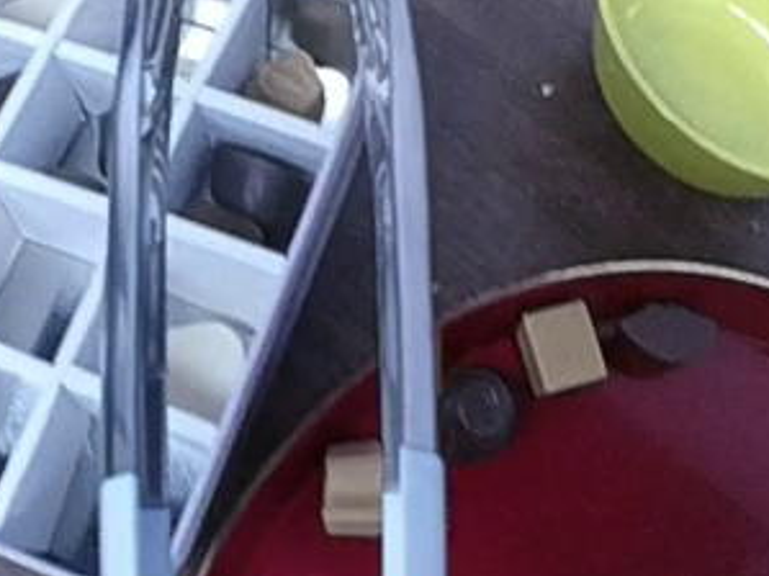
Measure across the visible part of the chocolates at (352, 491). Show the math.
Physical size ≈ 2.6 cm
Opposite edges: (352, 443), (352, 536)
Apparent size = 536 − 443 = 93 px
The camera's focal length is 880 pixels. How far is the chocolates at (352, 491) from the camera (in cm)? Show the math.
Depth = focal length × physical size ÷ apparent size = 880 × 2.6 ÷ 93 = 24.6 cm
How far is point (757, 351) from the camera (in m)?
0.256
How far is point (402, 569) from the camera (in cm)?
7.7
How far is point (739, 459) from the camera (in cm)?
25.0
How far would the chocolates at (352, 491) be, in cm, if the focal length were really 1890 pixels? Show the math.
Depth = focal length × physical size ÷ apparent size = 1890 × 2.6 ÷ 93 = 52.8 cm
